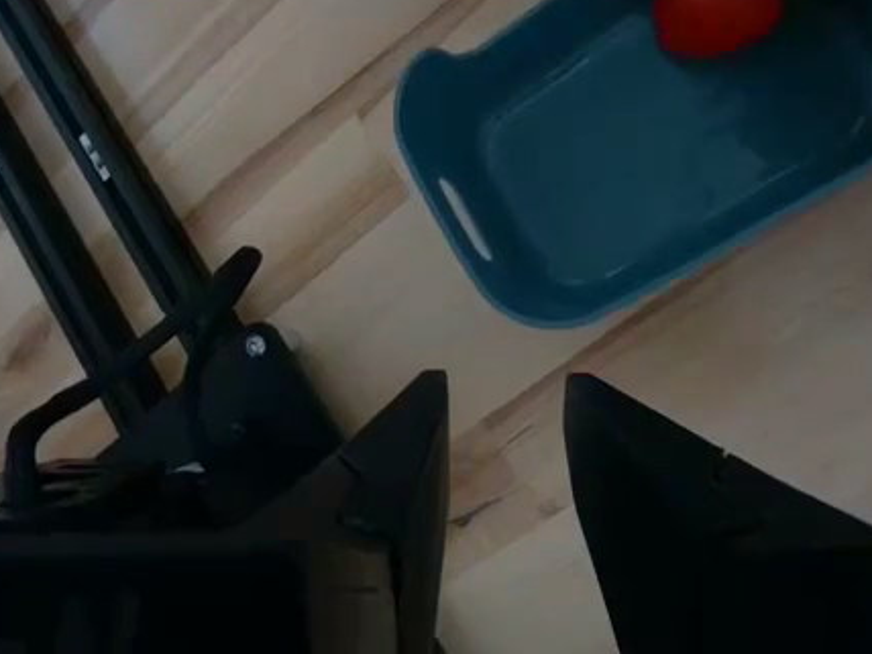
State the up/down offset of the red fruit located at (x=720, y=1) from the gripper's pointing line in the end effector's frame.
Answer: Target offset 7.2 cm up.
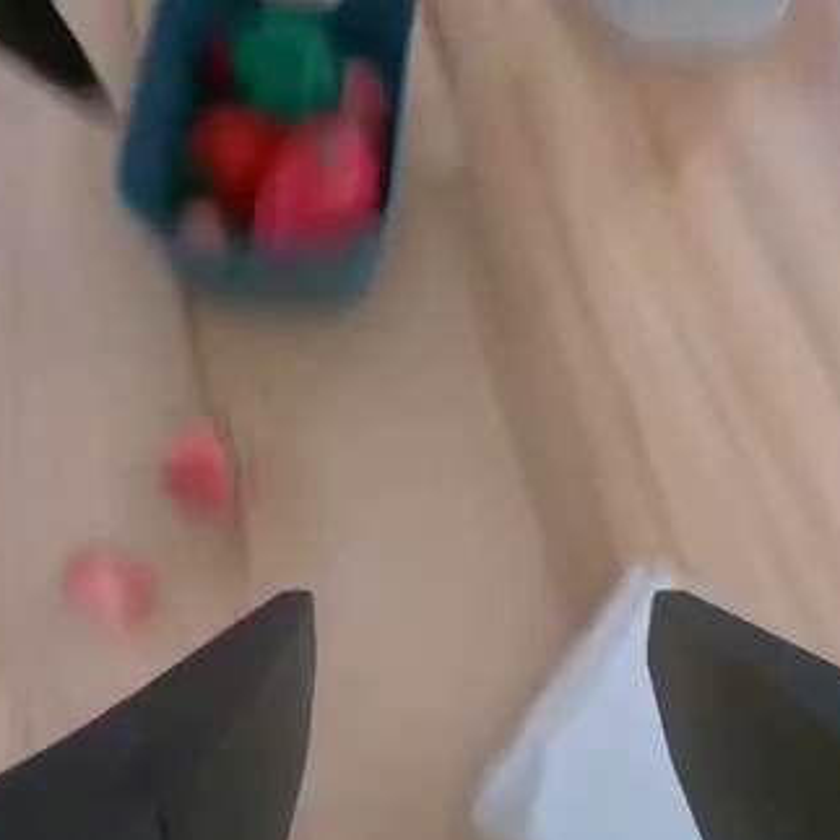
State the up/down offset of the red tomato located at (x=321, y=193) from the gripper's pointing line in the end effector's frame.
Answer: Target offset 4.3 cm up.
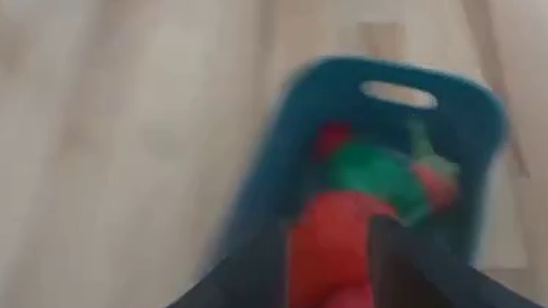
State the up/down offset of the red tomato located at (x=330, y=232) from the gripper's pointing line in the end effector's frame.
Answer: Target offset 3.8 cm down.
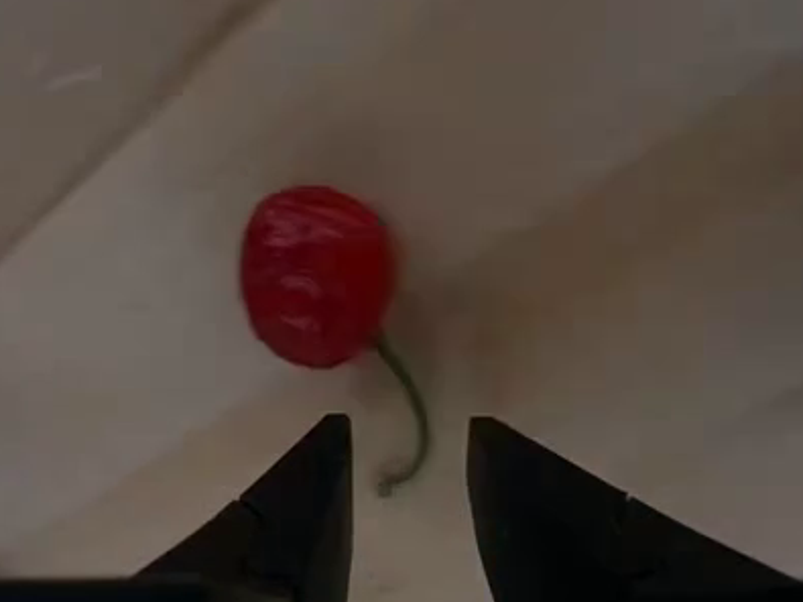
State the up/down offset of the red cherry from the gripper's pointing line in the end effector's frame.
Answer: Target offset 3.6 cm up.
